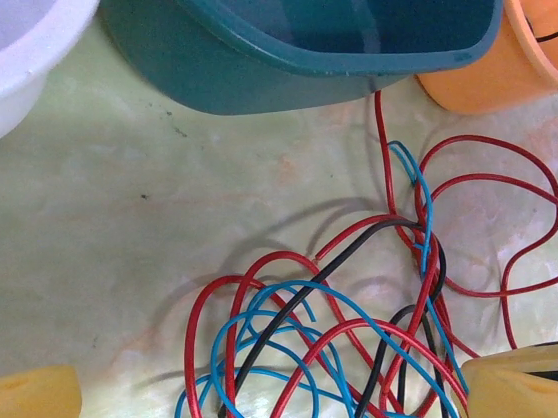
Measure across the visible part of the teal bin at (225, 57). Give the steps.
Real span ≈ 13.0 cm
Opposite edges: (126, 57), (478, 57)
Span in pixels = 478 − 126 = 352 px
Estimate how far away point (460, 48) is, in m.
0.158
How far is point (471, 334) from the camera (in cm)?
23.5
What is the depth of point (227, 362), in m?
0.144
